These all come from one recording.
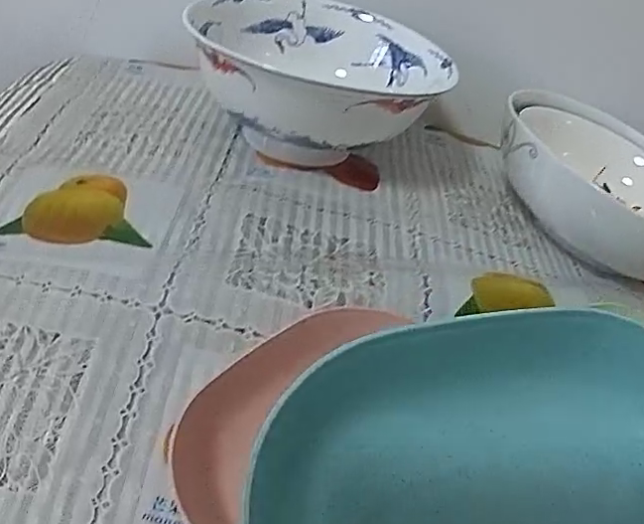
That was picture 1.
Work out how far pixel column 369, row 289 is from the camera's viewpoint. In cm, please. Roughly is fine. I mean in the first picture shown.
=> 32
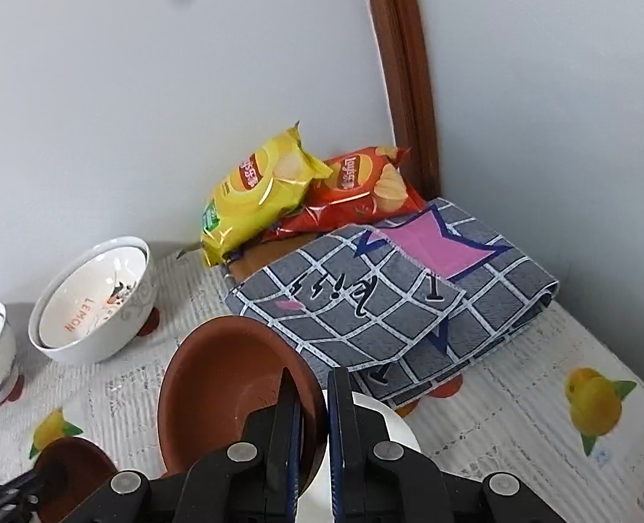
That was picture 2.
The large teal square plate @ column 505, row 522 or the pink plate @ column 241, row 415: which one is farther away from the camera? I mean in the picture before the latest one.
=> pink plate
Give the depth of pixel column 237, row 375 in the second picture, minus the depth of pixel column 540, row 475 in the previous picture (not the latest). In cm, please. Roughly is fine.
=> -2
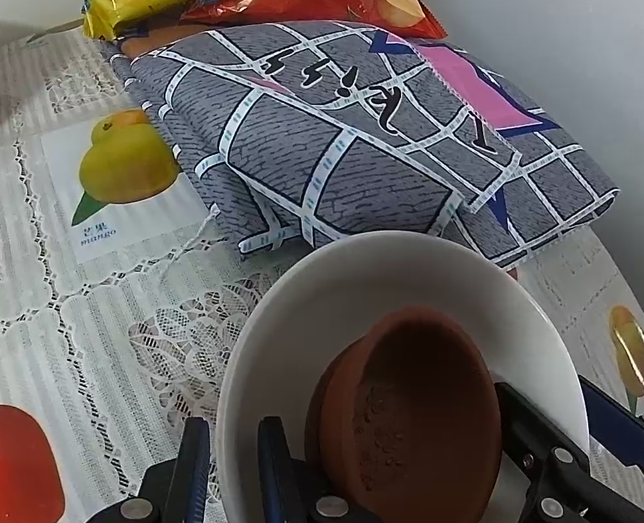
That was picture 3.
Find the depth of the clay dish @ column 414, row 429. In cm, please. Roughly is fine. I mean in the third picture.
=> 12
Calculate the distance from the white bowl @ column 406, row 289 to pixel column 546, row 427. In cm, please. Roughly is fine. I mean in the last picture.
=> 7
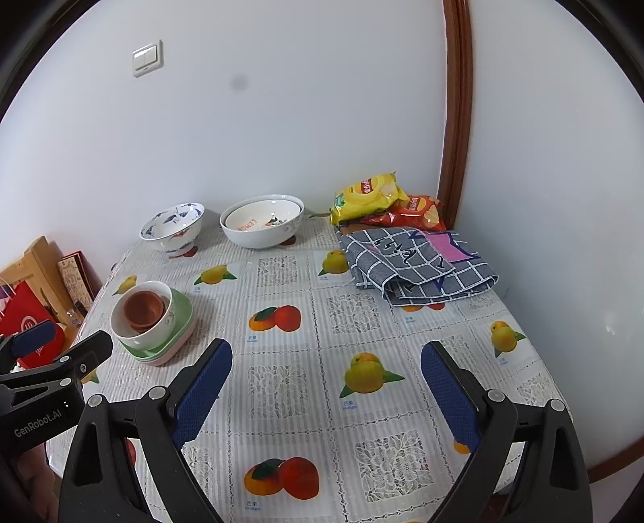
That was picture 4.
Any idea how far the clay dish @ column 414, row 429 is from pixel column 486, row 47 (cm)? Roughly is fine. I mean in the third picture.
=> 45
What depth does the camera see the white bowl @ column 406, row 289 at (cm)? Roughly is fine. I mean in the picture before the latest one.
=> 13
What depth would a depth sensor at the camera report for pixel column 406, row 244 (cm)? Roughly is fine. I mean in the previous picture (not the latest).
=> 13
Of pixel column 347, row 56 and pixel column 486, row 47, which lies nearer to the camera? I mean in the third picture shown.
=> pixel column 347, row 56
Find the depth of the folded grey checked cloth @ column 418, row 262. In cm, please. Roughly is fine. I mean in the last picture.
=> 44
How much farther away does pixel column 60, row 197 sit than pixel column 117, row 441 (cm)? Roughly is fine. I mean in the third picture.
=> 5
